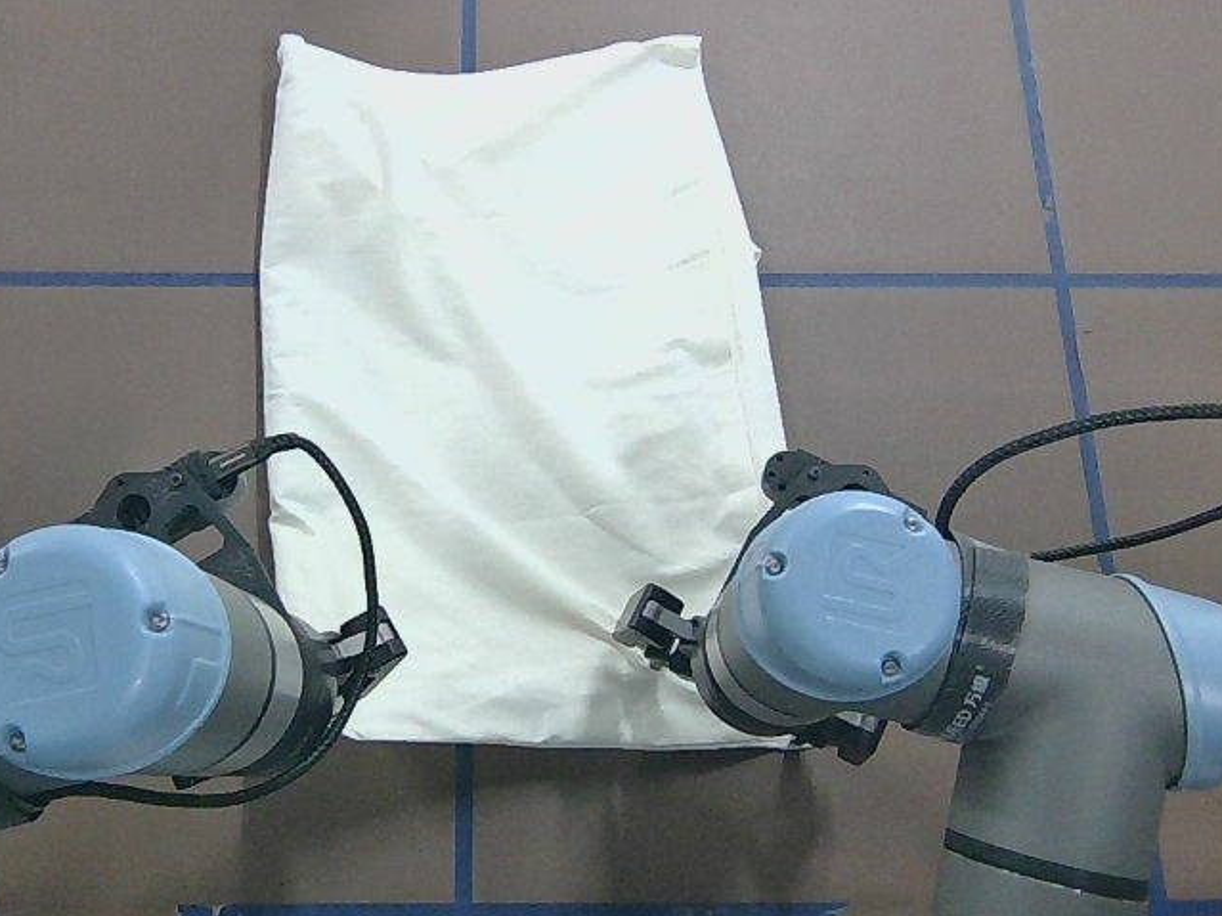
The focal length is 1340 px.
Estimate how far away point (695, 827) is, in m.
0.78
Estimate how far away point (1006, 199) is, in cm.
93.1
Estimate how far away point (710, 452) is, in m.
0.85
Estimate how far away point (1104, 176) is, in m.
0.93
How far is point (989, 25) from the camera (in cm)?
97.9
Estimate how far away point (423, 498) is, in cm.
82.1
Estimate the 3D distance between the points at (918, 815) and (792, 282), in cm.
34.9
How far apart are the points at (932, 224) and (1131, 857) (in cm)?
53.2
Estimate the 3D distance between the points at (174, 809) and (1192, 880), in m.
0.58
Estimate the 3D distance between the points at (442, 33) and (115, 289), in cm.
30.2
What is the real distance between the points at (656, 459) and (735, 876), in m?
0.26
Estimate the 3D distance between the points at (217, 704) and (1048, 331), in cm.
66.2
